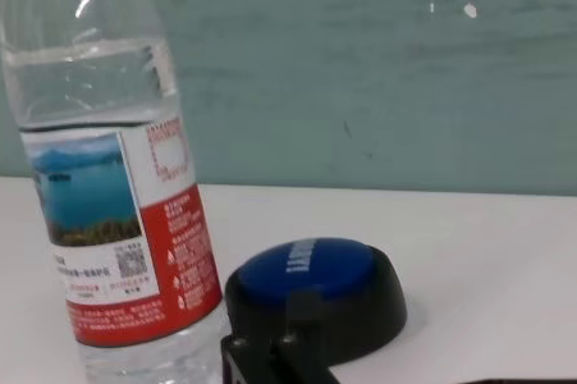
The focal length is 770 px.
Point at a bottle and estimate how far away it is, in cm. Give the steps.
Position in the image: (86, 56)
Endpoints: (28, 157), (181, 123)
Size in pixels = sqrt((181 - 28)^2 + (157 - 123)^2) = 157 px
Actual size: about 5.9 cm
Distance from the camera = focal length * actual size / size in pixels = 770 * 5.9 / 157 = 28.9 cm
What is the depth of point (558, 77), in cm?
48.3
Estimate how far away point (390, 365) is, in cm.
33.1
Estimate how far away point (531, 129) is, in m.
0.504
